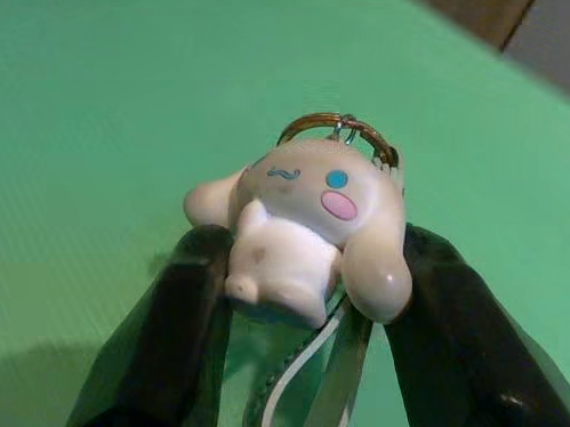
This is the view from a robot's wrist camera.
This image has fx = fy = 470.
How far is pixel (546, 111) away from the keys at (304, 225)? Round it. About 0.20 m.
Which is closer to the camera if you compare pixel (25, 250) and pixel (277, 152)? Pixel (277, 152).
If I'm looking through this camera, how far away is the keys at (304, 225)? Round it. About 0.09 m.
